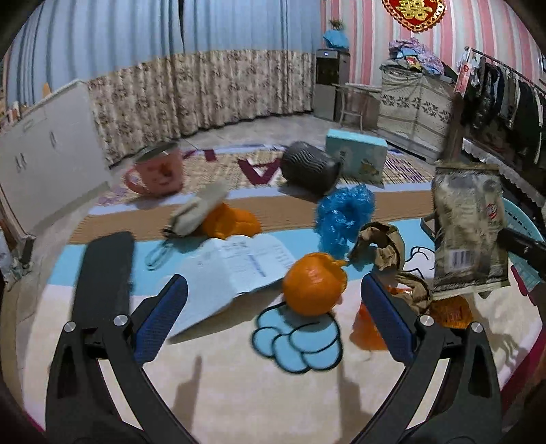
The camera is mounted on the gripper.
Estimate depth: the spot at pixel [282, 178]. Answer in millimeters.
340 mm

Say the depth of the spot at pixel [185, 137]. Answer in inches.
82 in

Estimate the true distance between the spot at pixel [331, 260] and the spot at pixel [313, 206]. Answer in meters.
0.13 m

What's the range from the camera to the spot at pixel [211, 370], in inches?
5 in

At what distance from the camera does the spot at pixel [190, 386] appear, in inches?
4 in

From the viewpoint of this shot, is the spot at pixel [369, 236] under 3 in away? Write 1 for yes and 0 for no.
0

